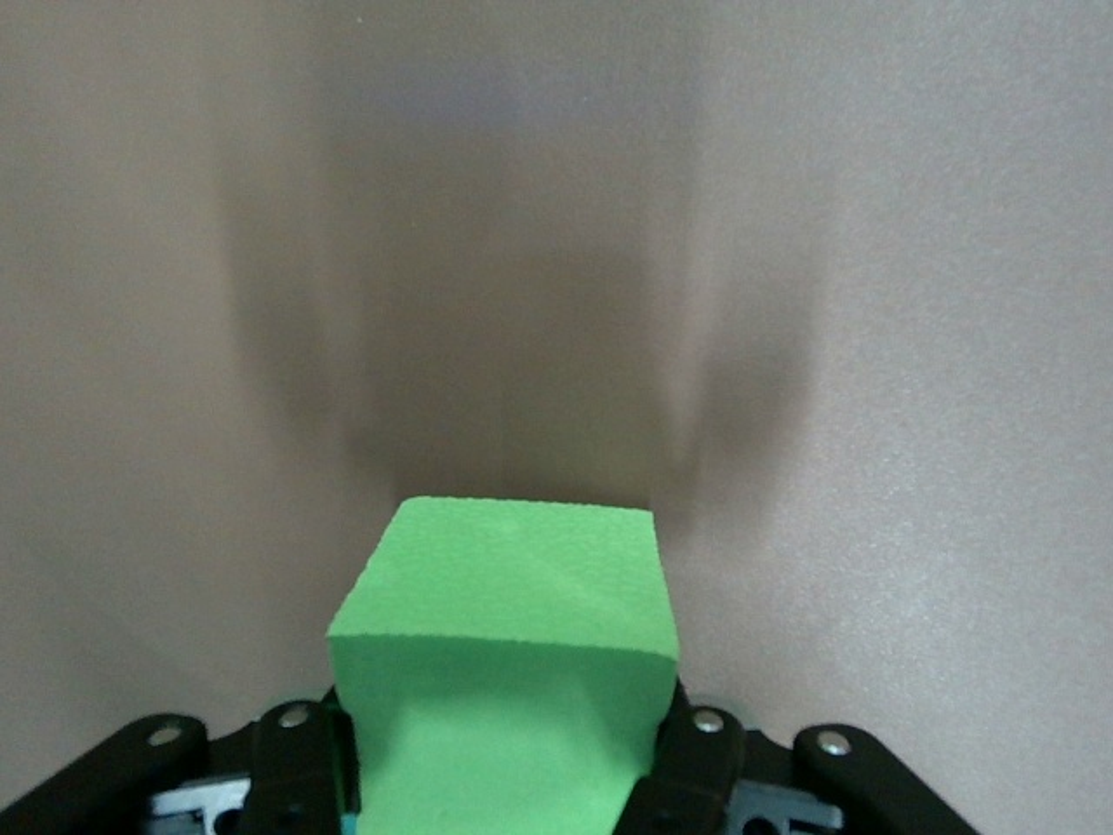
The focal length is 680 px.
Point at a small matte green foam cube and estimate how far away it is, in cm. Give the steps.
Position in the image: (505, 630)
Opposite edges: (334, 666), (675, 666)
Apparent span = 675 − 334 = 341 px
Real span ≈ 5.7 cm
Depth = focal length × real span / apparent span = 680 × 5.7 / 341 = 11.4 cm
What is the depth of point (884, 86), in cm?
13.2
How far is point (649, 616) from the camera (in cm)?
11.9
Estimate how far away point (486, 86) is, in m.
0.151
